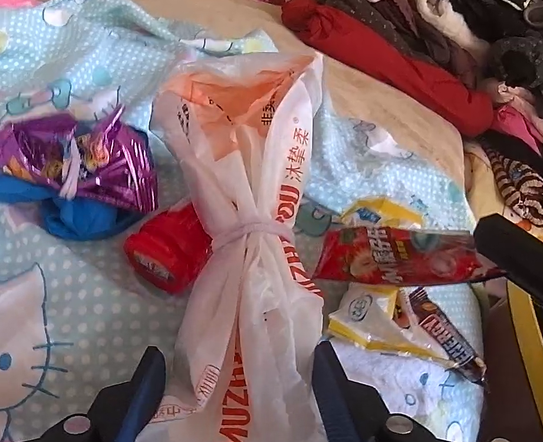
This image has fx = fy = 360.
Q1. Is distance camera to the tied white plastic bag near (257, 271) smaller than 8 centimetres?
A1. Nope

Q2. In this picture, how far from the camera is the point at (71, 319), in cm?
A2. 12.1 centimetres

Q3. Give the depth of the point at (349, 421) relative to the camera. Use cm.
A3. 7.5 centimetres

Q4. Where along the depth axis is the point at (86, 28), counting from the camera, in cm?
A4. 24.8 centimetres

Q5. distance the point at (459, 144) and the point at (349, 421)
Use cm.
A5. 74.6 centimetres

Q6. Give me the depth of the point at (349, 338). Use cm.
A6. 15.7 centimetres

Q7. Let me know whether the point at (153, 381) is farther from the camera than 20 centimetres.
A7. Nope

